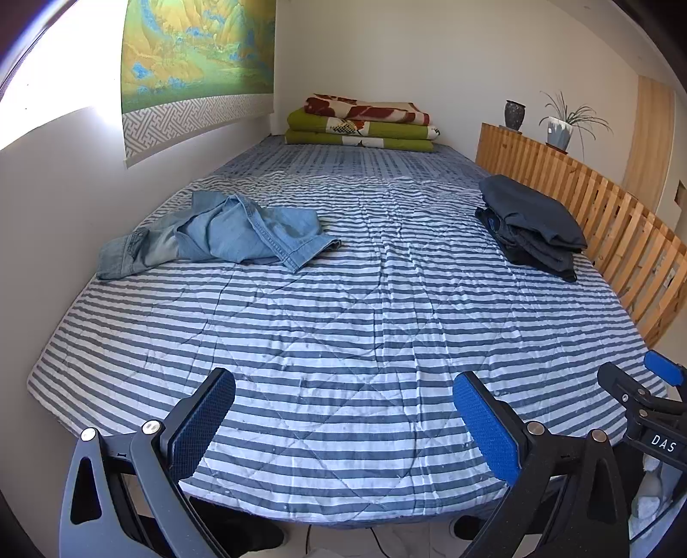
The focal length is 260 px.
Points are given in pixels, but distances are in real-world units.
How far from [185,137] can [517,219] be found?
1060 millimetres

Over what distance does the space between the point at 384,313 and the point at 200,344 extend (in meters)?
0.289

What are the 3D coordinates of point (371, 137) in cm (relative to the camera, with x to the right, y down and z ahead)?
(15.5, -90.2, 134.5)

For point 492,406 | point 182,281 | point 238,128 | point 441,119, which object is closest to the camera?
point 492,406

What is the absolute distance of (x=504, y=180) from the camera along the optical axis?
0.602m

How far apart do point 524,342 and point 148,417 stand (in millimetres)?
570

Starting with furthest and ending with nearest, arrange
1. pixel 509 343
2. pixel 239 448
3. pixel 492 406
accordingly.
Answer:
pixel 509 343 > pixel 239 448 > pixel 492 406

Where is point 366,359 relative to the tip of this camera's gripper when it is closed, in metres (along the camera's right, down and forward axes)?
(0.029, 0.055, 0.212)

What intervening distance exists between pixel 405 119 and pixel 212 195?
3.985 ft

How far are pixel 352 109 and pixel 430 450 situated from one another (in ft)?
5.226

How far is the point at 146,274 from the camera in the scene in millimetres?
470

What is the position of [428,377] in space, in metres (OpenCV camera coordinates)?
(0.109, 0.111, 0.319)

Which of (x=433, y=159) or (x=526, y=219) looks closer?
(x=526, y=219)

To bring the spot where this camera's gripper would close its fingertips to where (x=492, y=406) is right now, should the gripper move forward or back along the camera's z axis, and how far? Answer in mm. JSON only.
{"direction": "back", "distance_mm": 48}

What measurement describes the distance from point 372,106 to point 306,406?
1.596 m

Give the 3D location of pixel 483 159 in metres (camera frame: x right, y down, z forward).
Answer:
(0.836, -0.798, 1.278)

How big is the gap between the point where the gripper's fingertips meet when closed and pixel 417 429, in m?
0.203

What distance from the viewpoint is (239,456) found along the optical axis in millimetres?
238

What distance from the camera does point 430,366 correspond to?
33.1 cm

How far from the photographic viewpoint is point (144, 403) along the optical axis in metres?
0.264

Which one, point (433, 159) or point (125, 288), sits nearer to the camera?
point (125, 288)

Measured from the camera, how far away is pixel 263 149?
4.386 feet

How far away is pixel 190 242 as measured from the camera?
48.1 centimetres

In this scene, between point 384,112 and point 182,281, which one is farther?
point 384,112

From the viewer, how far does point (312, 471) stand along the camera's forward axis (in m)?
0.233

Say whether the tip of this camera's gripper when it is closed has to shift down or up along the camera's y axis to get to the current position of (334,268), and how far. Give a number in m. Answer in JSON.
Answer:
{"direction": "up", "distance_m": 0.080}

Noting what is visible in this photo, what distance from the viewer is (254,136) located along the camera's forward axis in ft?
4.673
